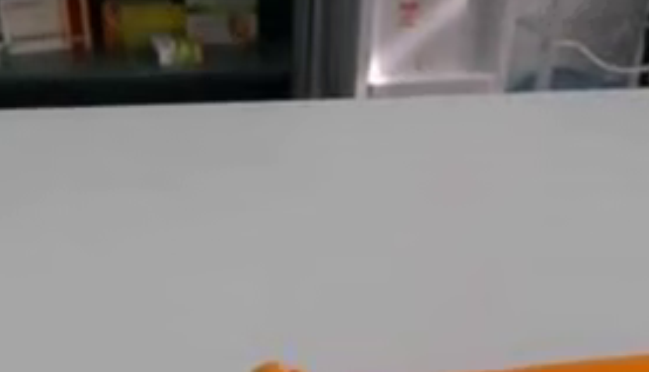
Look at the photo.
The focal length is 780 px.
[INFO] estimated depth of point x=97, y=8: 159.6 cm
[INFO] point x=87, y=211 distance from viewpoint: 33.2 cm
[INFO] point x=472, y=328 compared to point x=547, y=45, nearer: point x=472, y=328
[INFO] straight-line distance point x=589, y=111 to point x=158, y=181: 24.3 cm
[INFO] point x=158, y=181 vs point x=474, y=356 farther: point x=158, y=181
